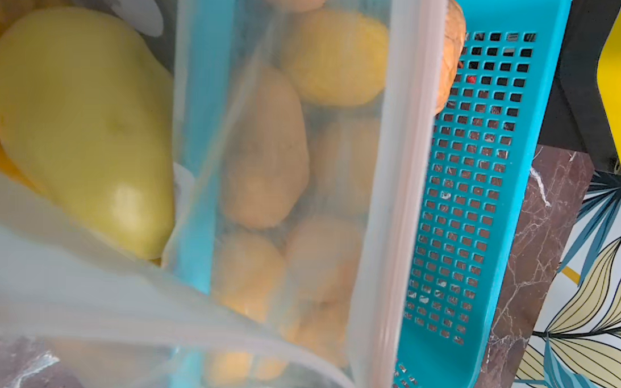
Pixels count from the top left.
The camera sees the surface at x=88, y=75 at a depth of 0.137 m.
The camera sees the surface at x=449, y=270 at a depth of 0.337 m.
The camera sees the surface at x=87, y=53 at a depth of 0.138 m.
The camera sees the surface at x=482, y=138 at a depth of 0.319 m.
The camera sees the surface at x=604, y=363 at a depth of 0.566 m.
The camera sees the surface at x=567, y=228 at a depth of 0.618 m.
